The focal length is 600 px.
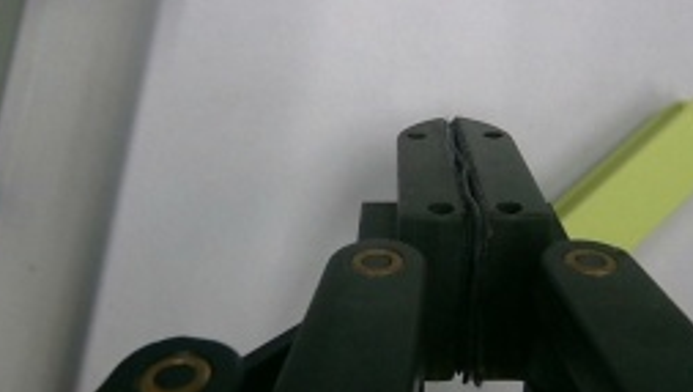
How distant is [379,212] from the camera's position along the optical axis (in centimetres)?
7.8

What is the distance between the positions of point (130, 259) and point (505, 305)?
71 millimetres

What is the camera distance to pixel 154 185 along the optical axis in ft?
0.356

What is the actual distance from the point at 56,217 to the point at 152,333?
0.026m

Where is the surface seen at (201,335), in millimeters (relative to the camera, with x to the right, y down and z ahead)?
(-25, 25, 108)

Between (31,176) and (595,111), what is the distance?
103 mm

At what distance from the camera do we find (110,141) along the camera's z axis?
4.27 inches

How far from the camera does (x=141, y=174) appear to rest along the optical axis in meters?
0.109

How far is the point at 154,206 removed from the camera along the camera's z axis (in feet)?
0.355

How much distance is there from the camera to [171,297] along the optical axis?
0.108 meters

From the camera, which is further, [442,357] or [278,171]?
[278,171]

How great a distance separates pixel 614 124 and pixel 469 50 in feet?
0.105

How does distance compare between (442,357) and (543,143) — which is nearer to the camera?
(442,357)

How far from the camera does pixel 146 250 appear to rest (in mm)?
108

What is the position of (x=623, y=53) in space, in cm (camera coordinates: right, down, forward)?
(5.5, -2.8, 11.2)

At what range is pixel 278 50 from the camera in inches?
4.34

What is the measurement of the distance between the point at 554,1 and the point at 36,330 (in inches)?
4.39

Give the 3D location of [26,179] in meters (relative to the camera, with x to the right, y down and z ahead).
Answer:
(-0.055, -0.003, 0.108)

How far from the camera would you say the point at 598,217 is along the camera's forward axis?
0.105 metres

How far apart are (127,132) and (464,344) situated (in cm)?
7.3

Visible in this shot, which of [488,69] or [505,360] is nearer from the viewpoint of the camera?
[505,360]
